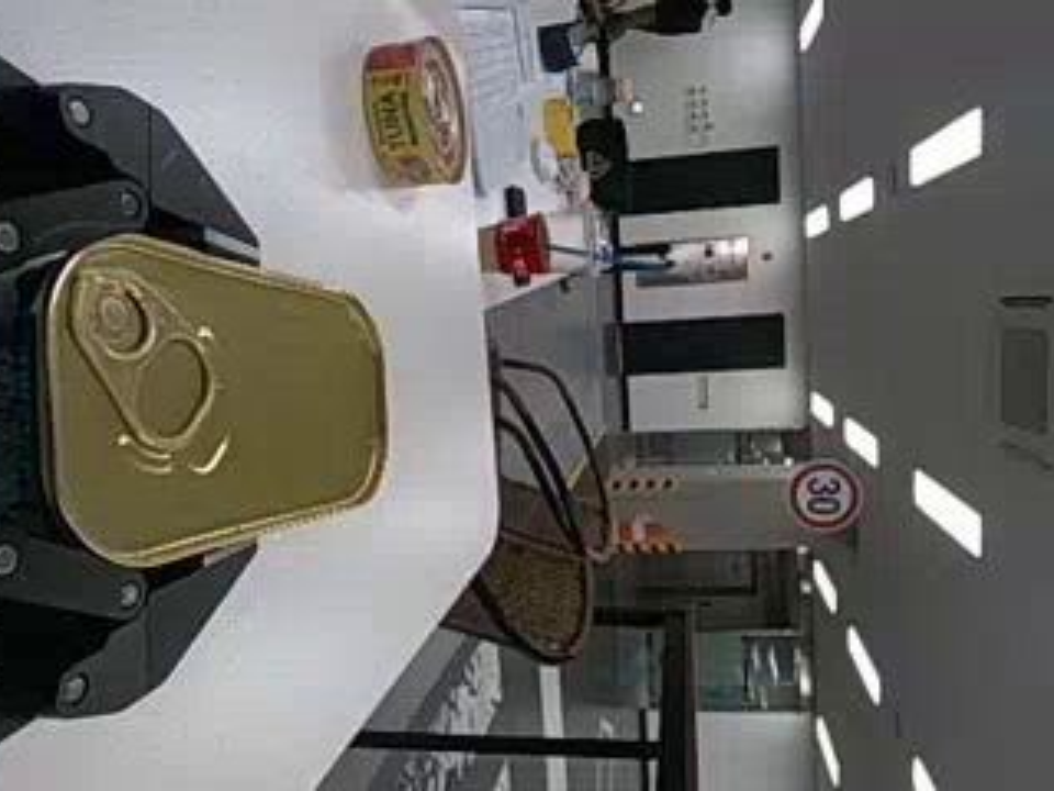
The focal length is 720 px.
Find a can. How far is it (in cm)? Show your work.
Pixel: (413, 107)
Opposite edges: (408, 45), (420, 183)
Size in pixels = √((420 - 408)² + (183 - 45)²) = 139 px
Physical size ≈ 6.8 cm
Depth = focal length · physical size / size in pixels = 720 · 6.8 / 139 = 35.2 cm
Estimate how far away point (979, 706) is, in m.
4.421
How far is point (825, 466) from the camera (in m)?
4.598
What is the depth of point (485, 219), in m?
0.977
